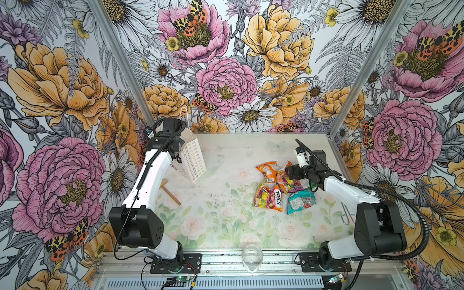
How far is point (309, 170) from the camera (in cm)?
77.3
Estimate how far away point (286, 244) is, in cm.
80.6
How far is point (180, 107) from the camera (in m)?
1.124
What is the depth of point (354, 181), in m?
1.052
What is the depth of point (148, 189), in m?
0.464
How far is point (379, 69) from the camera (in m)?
0.865
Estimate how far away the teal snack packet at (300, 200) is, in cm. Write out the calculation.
True size ≈ 9.2 cm
Endpoints: (297, 191), (302, 209)
Apparent size = √((302 − 297)² + (209 − 191)²) = 19 px
Focal length ≈ 180 px
Depth = focal length × true size ÷ apparent size = 180 × 9.2 ÷ 19 = 87.2 cm
